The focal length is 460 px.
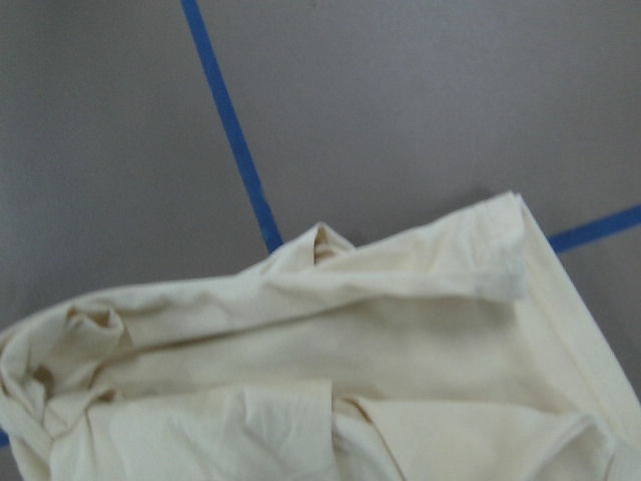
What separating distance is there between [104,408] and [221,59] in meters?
0.210

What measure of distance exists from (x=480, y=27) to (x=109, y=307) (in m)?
0.253

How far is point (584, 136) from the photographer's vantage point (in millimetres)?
244

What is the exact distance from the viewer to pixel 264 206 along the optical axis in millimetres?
272

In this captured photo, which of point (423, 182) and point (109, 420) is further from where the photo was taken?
point (423, 182)

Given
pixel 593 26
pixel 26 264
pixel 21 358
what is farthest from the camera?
pixel 26 264

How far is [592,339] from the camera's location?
22.0cm

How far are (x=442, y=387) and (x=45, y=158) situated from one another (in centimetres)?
28.3

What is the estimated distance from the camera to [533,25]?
257mm

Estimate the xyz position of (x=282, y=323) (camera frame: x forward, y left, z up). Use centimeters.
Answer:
(24.1, 2.0, -4.4)

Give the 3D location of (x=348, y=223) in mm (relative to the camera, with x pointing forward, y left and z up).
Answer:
(261, -15, 8)

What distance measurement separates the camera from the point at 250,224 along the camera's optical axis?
10.71 inches

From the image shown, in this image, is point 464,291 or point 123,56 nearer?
point 464,291

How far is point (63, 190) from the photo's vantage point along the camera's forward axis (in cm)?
29.9

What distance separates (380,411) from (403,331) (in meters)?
0.041

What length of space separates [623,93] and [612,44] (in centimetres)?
2.8

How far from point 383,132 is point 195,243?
12.8 cm

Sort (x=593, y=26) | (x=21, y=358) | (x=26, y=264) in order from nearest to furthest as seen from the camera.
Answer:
(x=21, y=358) → (x=593, y=26) → (x=26, y=264)

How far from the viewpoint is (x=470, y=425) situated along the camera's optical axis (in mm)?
216

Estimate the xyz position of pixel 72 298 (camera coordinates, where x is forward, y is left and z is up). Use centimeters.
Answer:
(28.7, 15.5, -3.7)

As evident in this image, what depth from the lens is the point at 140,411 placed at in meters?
0.223

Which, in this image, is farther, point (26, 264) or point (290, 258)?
point (26, 264)

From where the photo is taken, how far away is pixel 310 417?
221mm
